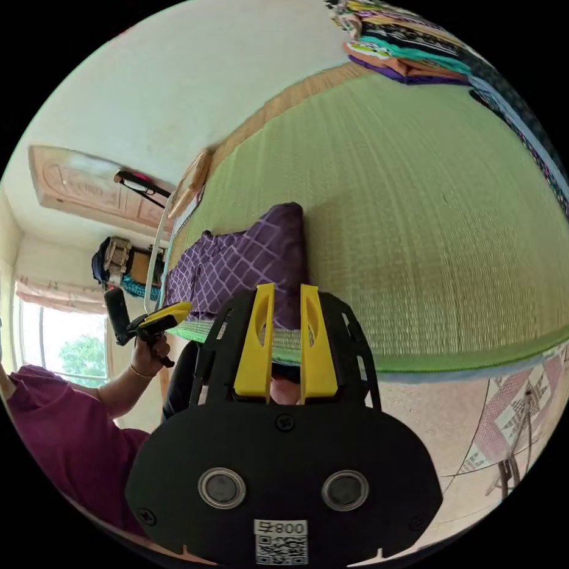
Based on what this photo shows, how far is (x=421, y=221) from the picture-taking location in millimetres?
189

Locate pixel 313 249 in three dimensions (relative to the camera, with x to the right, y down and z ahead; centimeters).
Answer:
(5.1, -6.2, 30.0)

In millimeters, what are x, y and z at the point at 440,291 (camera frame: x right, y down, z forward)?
(195, 7, 162)

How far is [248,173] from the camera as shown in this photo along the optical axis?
0.532 m

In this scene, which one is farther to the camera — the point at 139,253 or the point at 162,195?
the point at 139,253

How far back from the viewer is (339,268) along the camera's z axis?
26.1 centimetres

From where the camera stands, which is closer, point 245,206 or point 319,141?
point 319,141

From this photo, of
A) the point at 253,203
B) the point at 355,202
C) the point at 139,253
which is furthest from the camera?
the point at 139,253

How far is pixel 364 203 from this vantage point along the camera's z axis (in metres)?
0.253

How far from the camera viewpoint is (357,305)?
9.01 inches

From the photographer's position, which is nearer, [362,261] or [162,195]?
[362,261]

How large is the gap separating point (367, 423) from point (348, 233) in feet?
0.880

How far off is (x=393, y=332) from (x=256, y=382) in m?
0.200

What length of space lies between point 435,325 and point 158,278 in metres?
3.065

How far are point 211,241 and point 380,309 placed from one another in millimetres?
499

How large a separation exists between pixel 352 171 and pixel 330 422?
0.370 meters

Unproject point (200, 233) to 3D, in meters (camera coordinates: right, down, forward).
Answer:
(-0.378, -0.232, 0.701)

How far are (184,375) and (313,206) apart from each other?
66.1cm

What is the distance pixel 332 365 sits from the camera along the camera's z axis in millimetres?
68

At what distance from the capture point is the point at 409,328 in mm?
177

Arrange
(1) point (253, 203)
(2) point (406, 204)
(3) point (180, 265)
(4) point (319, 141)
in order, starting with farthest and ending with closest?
(3) point (180, 265) → (1) point (253, 203) → (4) point (319, 141) → (2) point (406, 204)

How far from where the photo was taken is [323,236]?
0.293 metres

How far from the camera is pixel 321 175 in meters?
0.323
